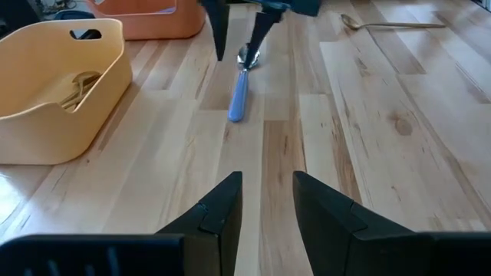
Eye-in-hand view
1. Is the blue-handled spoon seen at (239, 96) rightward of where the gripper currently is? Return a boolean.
False
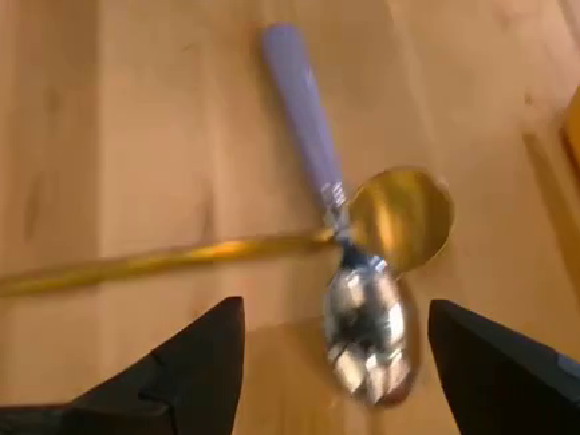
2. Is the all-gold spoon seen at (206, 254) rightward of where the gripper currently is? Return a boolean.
False
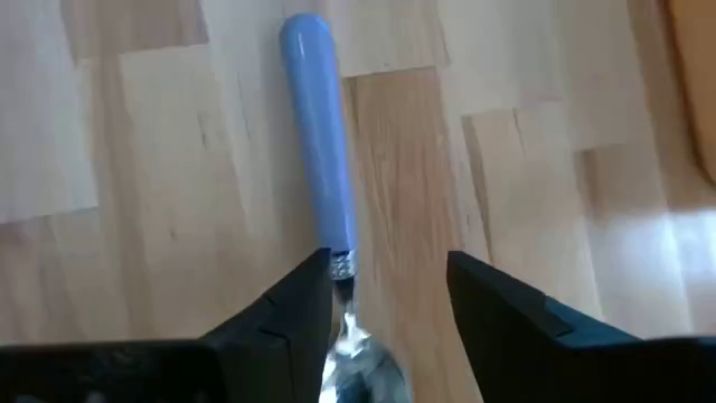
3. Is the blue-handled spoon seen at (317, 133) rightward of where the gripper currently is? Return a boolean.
False
